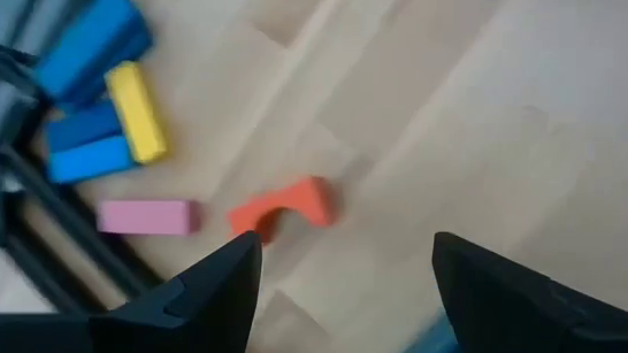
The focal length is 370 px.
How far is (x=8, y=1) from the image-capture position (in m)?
0.316

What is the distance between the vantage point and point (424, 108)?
0.230 meters

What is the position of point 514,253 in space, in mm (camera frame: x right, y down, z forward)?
(116, 45, 216)

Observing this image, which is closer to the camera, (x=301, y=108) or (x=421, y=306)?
(x=421, y=306)

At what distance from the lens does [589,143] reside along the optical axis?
20.7cm

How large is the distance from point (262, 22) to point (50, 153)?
0.646ft

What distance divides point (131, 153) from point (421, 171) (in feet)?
0.668

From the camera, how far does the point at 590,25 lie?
8.18 inches

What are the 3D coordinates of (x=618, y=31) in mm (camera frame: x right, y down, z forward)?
(163, -78, 205)

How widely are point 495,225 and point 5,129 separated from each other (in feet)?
1.225

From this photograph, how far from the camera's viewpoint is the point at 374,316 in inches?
9.31

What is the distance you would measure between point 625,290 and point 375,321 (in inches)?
5.39

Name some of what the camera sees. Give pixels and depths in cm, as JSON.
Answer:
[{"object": "pink bar", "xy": [148, 216], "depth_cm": 26.1}, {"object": "red arch block", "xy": [283, 207], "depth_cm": 22.4}]

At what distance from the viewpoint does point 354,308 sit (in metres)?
0.240

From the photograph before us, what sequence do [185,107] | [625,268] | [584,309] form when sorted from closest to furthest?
[584,309] → [625,268] → [185,107]

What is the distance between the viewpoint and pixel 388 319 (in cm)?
23.4

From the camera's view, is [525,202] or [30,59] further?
[30,59]

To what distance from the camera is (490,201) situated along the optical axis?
0.721ft
